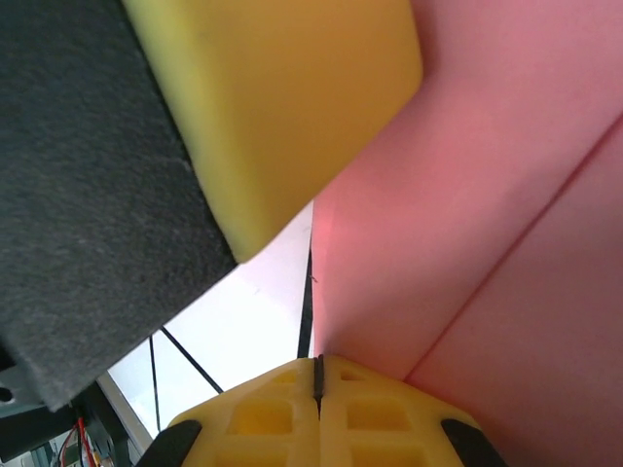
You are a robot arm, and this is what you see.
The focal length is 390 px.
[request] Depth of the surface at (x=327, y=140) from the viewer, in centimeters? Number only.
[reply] 4.8
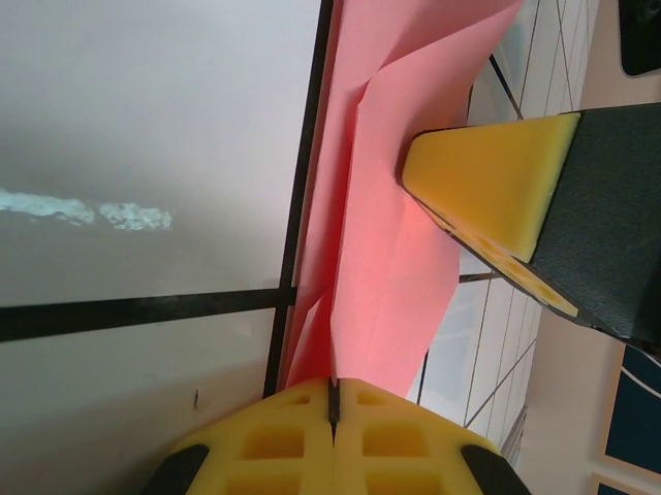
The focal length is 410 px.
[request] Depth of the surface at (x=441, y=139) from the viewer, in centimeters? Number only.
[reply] 10.5
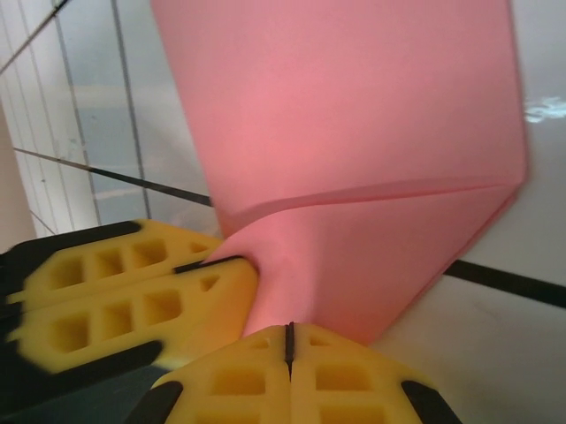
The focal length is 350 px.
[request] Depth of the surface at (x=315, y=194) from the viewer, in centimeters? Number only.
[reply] 9.2
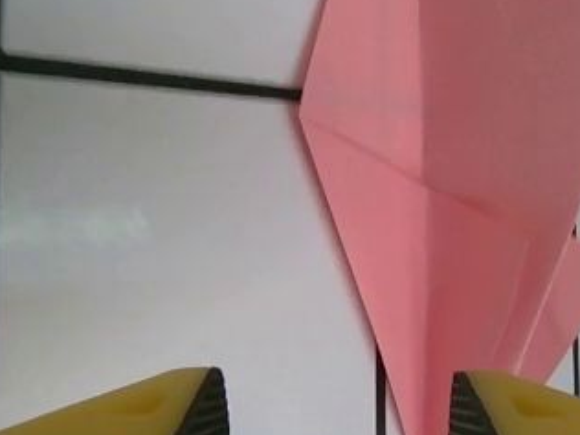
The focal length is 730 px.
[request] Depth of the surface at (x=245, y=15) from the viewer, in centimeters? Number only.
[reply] 16.2
